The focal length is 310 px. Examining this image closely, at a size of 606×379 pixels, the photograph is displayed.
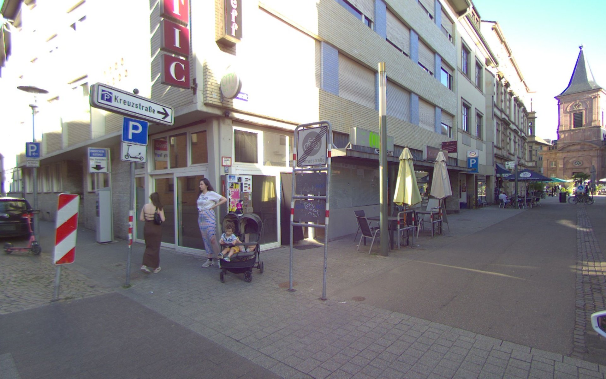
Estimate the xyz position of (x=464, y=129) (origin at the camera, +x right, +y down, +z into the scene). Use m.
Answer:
(11.20, -4.16, 21.82)

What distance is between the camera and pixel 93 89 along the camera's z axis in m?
4.90

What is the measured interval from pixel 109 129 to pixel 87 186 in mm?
5045

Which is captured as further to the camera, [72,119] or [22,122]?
[22,122]

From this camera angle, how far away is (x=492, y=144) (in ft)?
96.2

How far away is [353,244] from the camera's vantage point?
8.34m

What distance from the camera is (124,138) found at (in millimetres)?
5380

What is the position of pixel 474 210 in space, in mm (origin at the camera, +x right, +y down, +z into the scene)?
(10596, 1136, 19461)

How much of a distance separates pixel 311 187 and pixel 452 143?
1438 centimetres

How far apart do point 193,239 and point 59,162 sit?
11.2 metres

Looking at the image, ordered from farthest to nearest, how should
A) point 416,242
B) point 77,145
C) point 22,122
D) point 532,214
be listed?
point 22,122, point 532,214, point 77,145, point 416,242

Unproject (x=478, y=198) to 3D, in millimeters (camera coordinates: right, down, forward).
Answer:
(12908, 447, 23081)

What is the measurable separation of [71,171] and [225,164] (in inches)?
509

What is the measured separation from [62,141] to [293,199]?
1251 centimetres

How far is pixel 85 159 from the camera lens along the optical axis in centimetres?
921

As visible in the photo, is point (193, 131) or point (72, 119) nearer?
point (193, 131)

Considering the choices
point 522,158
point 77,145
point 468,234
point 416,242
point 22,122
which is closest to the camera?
point 416,242

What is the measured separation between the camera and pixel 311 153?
4.85 metres

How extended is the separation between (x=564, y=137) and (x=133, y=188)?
292 feet

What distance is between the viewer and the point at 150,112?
5.72 metres

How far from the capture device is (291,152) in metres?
5.36

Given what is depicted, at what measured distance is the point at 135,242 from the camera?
8.93 m
